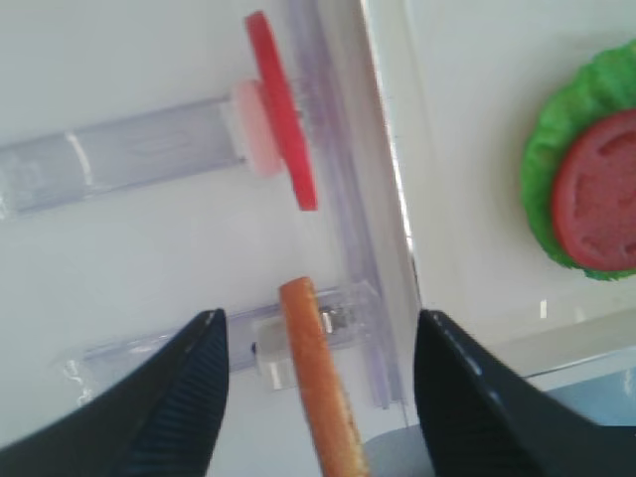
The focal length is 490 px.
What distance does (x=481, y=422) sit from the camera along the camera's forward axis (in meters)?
0.078

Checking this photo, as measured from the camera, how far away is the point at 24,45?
0.732ft

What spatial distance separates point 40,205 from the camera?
242 mm

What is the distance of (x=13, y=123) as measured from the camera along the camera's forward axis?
0.758 feet

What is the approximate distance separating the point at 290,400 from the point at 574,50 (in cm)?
24.9

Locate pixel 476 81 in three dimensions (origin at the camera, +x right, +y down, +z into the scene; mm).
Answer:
(81, -70, 253)

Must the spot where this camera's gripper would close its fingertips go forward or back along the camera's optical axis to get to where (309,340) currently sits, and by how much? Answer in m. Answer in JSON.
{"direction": "forward", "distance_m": 0.070}

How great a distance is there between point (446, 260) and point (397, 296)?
3.5cm

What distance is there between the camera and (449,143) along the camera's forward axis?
0.856ft

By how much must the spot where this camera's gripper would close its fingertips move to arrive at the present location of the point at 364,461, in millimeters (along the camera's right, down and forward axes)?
(17, 68, 72)

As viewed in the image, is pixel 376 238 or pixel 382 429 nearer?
pixel 376 238

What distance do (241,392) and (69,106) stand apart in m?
0.179

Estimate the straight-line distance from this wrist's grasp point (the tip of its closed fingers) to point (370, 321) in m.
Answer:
0.170

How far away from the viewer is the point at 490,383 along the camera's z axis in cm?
8.3

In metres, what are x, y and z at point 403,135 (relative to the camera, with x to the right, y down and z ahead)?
(0.045, -0.043, 0.257)

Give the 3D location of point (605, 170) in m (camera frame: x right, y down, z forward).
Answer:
(0.145, -0.024, 0.249)

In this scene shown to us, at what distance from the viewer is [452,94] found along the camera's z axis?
254mm

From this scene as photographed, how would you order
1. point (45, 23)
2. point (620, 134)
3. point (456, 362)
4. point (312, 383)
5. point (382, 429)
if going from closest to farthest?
point (456, 362) → point (312, 383) → point (45, 23) → point (620, 134) → point (382, 429)

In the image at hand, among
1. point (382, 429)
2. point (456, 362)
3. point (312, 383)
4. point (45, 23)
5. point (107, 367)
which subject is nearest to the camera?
point (456, 362)

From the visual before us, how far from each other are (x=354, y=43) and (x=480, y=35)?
64 mm

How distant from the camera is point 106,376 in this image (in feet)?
0.887

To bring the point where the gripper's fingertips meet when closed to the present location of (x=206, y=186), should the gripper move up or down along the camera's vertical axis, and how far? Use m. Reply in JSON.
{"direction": "up", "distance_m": 0.044}

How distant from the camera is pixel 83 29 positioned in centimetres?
22.5

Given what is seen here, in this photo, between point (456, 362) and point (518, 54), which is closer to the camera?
point (456, 362)

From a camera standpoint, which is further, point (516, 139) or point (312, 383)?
point (516, 139)
